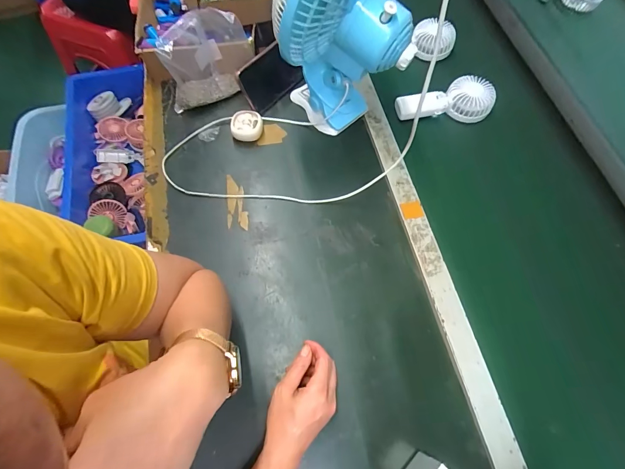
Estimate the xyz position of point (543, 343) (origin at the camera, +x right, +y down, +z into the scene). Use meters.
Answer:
(0.467, 0.221, 0.670)

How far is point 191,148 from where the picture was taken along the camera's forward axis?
1.919 ft

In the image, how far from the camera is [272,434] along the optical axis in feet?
1.176

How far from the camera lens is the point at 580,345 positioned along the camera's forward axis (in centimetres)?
64.5

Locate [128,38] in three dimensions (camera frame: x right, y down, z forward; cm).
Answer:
(-55.2, -58.7, 99.2)

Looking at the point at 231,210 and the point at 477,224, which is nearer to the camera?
the point at 231,210

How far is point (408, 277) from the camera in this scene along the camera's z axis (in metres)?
0.496

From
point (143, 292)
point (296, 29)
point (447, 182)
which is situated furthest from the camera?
point (447, 182)

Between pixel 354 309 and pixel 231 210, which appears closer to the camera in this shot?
pixel 354 309

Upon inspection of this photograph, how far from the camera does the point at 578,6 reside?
2.575 ft

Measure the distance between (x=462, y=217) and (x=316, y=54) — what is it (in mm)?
460

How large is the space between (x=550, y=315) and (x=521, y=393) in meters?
0.169

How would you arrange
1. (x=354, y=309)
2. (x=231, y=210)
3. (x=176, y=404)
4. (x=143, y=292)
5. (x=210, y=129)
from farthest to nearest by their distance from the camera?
(x=210, y=129), (x=231, y=210), (x=354, y=309), (x=143, y=292), (x=176, y=404)

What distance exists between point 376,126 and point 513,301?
0.475 m

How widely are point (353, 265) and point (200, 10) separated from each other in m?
0.463

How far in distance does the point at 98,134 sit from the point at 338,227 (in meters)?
0.817

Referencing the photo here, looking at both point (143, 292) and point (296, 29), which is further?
point (296, 29)

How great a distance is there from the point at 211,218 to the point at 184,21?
32.1 cm

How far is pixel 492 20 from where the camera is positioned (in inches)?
31.25

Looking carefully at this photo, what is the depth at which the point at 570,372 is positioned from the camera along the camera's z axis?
0.634 meters

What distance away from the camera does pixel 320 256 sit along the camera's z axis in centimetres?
50.7

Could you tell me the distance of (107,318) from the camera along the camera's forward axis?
0.917 ft

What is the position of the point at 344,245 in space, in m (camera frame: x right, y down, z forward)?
(0.050, 0.017, 0.516)
